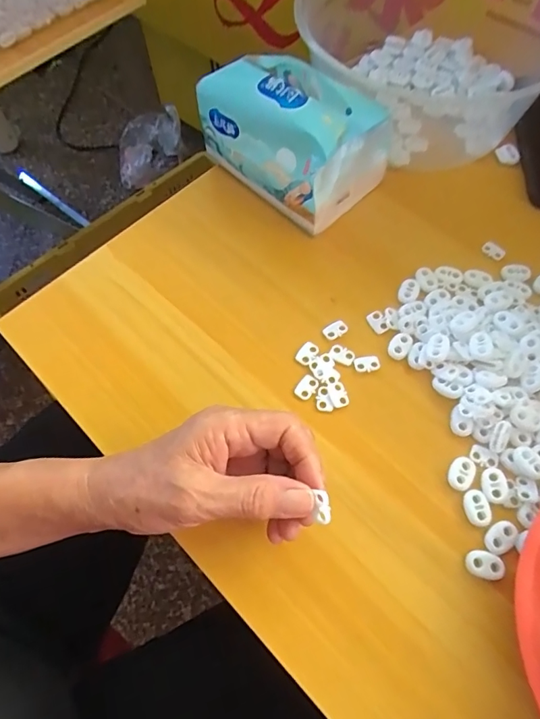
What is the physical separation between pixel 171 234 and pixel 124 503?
0.24 m

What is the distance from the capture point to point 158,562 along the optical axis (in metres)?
0.77

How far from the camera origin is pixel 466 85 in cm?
44.6

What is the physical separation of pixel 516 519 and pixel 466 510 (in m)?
0.03

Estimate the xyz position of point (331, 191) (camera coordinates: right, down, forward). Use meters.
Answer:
(0.048, -0.132, 0.357)

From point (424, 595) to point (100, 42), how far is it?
56.42 inches

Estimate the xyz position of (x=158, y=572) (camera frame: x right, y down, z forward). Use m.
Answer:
(-0.188, 0.359, 0.768)

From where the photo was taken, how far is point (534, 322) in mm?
342

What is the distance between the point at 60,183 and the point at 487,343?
1.11m

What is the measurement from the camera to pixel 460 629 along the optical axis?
0.883 ft

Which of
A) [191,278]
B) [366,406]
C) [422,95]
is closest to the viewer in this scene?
[366,406]

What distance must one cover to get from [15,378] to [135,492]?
2.660 ft

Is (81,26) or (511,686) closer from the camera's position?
(511,686)

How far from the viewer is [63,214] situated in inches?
40.98

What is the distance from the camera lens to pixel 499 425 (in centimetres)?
30.6

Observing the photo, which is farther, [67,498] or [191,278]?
[191,278]

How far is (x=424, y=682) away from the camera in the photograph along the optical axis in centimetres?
25.9

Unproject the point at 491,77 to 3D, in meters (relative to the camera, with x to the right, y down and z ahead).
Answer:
(0.217, -0.277, 0.447)

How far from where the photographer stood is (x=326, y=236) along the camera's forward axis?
0.39 m

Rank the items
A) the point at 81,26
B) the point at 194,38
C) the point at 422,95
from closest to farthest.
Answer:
the point at 422,95 → the point at 81,26 → the point at 194,38

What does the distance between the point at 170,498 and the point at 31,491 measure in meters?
0.09

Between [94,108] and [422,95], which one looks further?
[94,108]

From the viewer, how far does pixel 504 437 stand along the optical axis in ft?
1.00
